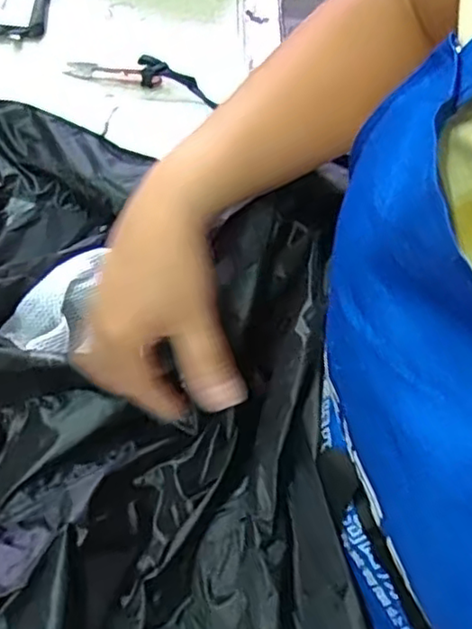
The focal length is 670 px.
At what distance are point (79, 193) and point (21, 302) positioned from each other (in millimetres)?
128

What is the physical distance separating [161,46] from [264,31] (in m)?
0.125

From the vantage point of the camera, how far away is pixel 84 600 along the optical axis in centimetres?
40.2

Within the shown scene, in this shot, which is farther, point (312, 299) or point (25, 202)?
point (25, 202)

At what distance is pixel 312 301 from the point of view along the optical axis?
1.378 feet

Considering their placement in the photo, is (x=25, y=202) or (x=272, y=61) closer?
(x=272, y=61)

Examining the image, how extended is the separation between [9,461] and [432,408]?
1.059ft

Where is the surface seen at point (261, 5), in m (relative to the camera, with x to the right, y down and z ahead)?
(0.032, -0.373, 0.777)

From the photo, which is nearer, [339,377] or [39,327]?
[339,377]

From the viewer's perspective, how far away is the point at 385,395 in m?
0.251

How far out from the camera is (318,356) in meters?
0.405

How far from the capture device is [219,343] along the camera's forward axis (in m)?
0.389

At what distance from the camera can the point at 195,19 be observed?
2.521 ft

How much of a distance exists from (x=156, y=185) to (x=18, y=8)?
486mm

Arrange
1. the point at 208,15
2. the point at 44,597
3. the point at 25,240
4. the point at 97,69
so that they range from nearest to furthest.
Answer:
the point at 44,597 < the point at 25,240 < the point at 97,69 < the point at 208,15

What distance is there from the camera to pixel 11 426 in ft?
1.511

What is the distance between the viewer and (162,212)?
36.4 cm

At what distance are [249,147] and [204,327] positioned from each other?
10.7cm

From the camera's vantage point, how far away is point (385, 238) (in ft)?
0.765

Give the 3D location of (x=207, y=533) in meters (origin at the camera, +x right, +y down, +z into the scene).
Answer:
(-0.018, 0.135, 0.432)

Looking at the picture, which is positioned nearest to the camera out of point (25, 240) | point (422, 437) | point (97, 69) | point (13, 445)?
point (422, 437)

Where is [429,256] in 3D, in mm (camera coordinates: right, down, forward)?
(59, -18, 206)

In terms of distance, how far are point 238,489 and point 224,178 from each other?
0.200 meters
